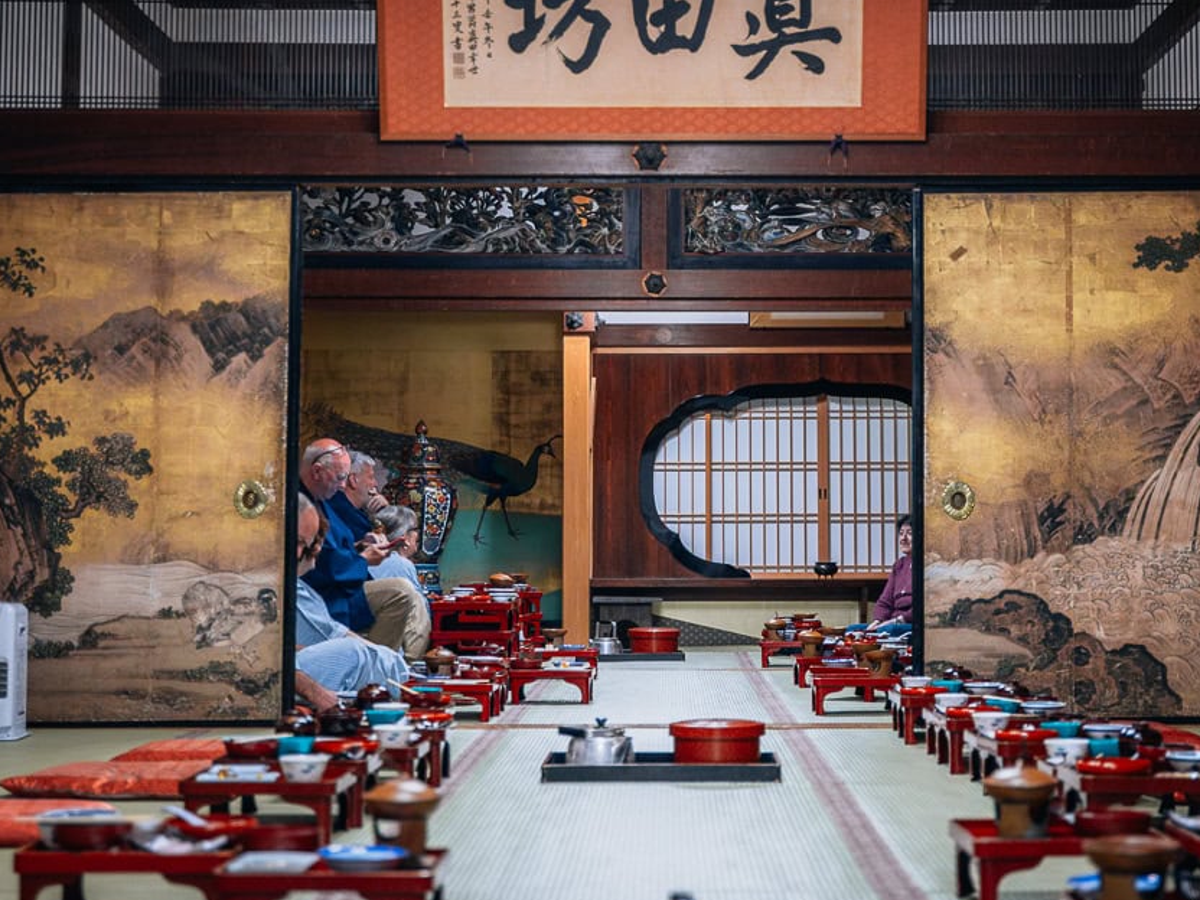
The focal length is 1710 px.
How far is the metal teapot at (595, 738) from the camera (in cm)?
488.3
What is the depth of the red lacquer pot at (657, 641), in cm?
1019.5
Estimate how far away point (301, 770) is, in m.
3.76
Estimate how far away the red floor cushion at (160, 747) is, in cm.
517.2
